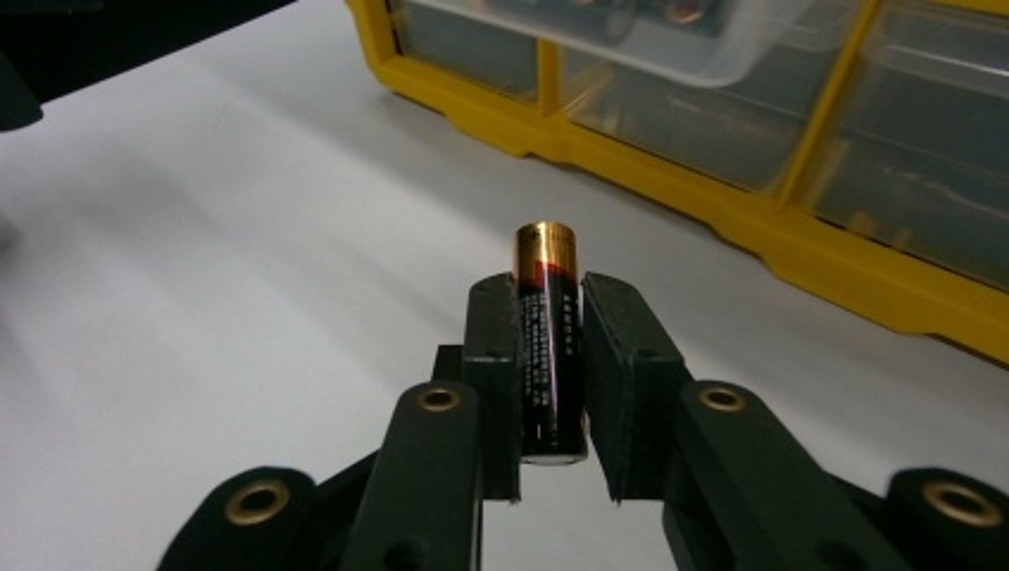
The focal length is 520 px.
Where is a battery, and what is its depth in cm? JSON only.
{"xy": [543, 239], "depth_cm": 9.5}
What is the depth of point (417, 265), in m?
0.237
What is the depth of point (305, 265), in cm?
24.4
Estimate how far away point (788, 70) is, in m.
0.174
